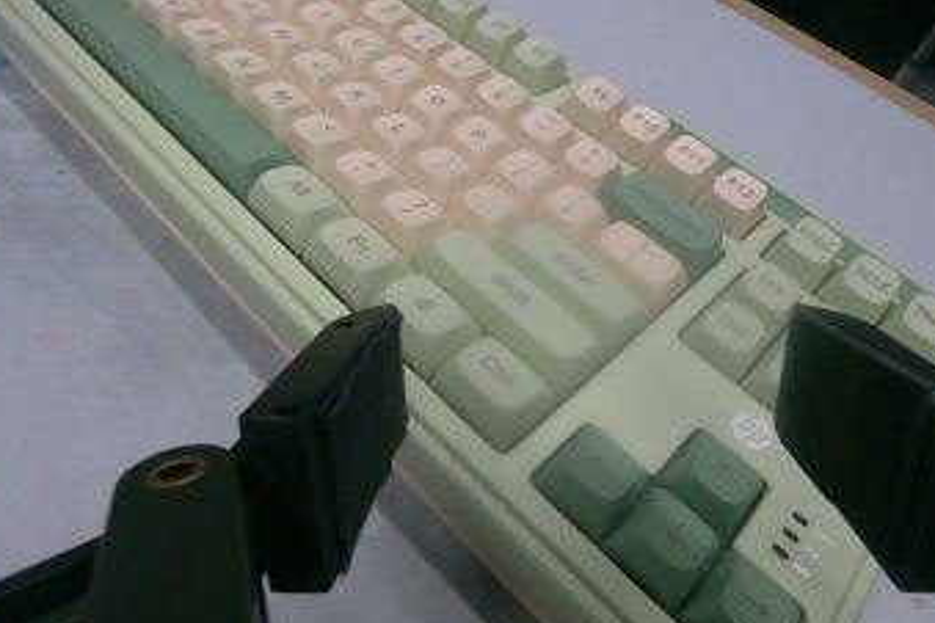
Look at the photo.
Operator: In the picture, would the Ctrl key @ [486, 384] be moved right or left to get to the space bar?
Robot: left
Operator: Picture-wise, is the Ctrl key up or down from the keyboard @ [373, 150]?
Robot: down
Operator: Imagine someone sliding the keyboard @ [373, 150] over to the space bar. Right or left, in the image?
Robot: left
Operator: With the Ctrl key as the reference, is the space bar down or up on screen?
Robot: up
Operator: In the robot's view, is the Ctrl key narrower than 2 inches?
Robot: Yes
